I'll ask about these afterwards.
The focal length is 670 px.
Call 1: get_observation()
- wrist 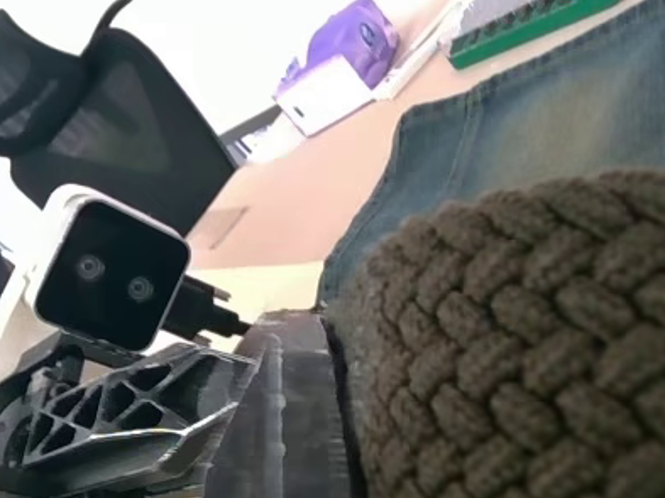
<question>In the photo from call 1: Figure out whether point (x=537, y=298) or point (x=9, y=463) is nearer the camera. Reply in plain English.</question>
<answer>Point (x=537, y=298), I think.</answer>
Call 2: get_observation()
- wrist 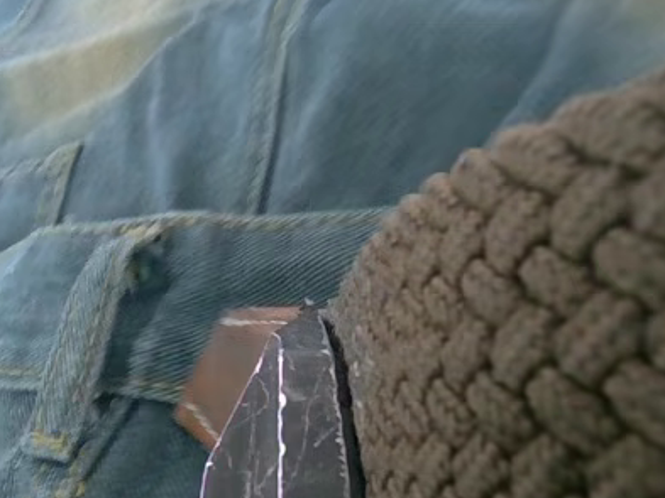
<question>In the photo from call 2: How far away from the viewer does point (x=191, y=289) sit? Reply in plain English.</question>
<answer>It's roughly 17 cm from the lens.</answer>
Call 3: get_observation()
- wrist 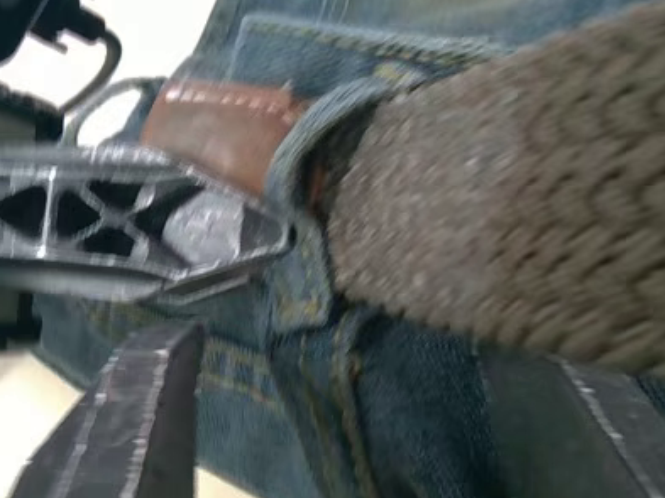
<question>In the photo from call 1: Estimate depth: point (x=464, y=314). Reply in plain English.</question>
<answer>About 7 cm from the camera.</answer>
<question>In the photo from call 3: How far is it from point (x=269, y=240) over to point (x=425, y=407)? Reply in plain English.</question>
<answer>4 cm</answer>
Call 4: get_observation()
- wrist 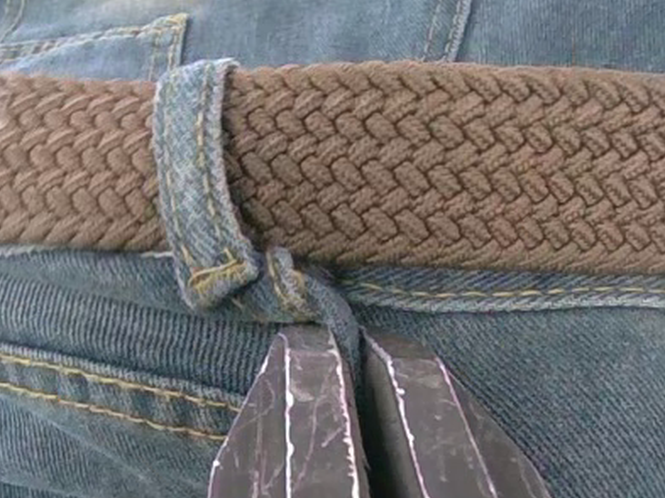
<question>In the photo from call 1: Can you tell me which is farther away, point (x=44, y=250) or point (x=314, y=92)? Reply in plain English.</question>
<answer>I'd go with point (x=314, y=92).</answer>
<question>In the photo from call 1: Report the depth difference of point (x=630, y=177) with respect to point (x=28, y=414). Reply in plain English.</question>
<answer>My estimate is -10 cm.</answer>
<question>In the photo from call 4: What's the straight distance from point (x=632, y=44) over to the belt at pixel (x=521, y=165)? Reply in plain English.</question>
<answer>Just about 4 cm.</answer>
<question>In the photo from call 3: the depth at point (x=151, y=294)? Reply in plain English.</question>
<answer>That's 11 cm.</answer>
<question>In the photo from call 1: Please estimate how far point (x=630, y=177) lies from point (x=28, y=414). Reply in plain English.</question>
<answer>approx 16 cm</answer>
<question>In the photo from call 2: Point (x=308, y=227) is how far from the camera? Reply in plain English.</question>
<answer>About 16 cm.</answer>
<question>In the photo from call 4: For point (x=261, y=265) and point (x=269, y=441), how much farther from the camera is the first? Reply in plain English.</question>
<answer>Something like 3 cm.</answer>
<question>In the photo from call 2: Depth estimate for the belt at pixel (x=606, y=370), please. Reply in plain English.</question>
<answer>That's 6 cm.</answer>
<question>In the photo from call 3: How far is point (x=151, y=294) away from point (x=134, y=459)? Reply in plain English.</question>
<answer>They're about 5 cm apart.</answer>
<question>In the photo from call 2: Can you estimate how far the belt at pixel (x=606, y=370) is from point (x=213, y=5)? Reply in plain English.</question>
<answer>roughly 22 cm</answer>
